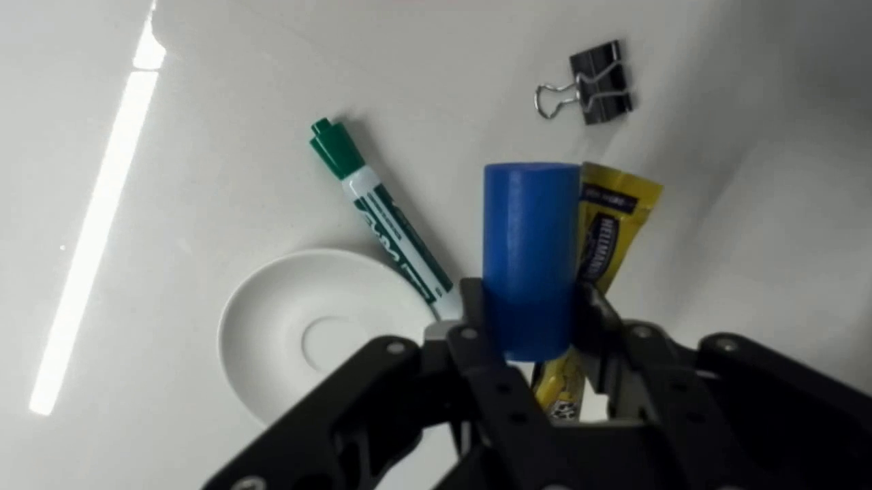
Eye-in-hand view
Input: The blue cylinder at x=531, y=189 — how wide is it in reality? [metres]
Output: 0.029 metres
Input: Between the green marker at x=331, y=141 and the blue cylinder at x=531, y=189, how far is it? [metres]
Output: 0.119 metres
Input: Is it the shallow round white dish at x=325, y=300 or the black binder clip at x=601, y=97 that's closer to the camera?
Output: the black binder clip
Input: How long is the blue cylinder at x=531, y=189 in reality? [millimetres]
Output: 61 millimetres
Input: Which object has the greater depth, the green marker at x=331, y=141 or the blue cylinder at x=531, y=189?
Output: the green marker
